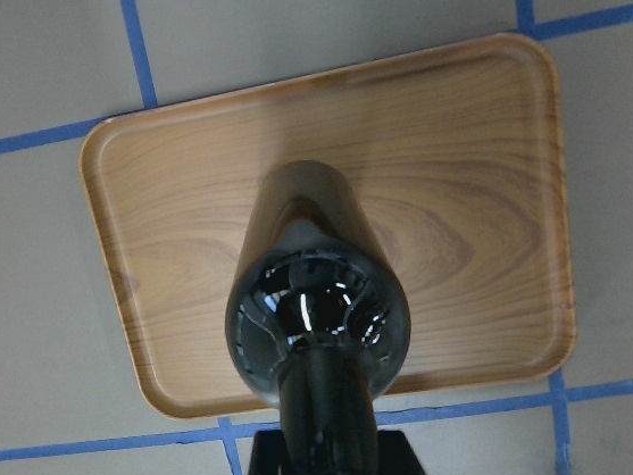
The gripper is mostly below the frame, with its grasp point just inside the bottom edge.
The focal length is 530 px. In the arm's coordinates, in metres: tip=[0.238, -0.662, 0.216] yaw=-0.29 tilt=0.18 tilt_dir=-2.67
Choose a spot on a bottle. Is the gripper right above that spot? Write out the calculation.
Bottle: pixel (314, 307)
Spot straight below the gripper: (346, 287)
Gap right in the image ≈ -0.007 m
Gap up in the image ≈ 0.041 m, after correcting for the viewing angle (in raw pixels, the point is below the landing spot)
Image right, in the arm's axes = (cos(yaw), sin(yaw)) = (cos(-0.29), sin(-0.29)) = (0.958, -0.286)
Image up, in the arm's axes = (-sin(yaw), cos(yaw)) = (0.286, 0.958)
Move = gap right × image right + gap up × image up = -0.007 × (0.958, -0.286) + 0.041 × (0.286, 0.958) = (0.005, 0.041) m
New position = tip + move = (0.238, -0.662) + (0.005, 0.041) = (0.243, -0.621) m
Length of the move = √(0.005² + 0.041²) = 0.041 m
Lined up (within 0.02 m)? 0.041 ≥ 0.02, so no
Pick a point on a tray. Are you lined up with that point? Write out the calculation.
Tray: pixel (467, 172)
Spot straight below the gripper: (346, 287)
Gap right in the image ≈ 0.077 m
Gap up in the image ≈ 0.078 m
Image right, in the arm's axes = (cos(yaw), sin(yaw)) = (cos(-0.29), sin(-0.29)) = (0.958, -0.286)
Image up, in the arm's axes = (-sin(yaw), cos(yaw)) = (0.286, 0.958)
Move = gap right × image right + gap up × image up = 0.077 × (0.958, -0.286) + 0.078 × (0.286, 0.958) = (0.096, 0.053) m
New position = tip + move = (0.238, -0.662) + (0.096, 0.053) = (0.334, -0.609) m
Length of the move = √(0.096² + 0.053²) = 0.110 m
Lined up (within 0.02 m)? 0.110 ≥ 0.02, so no
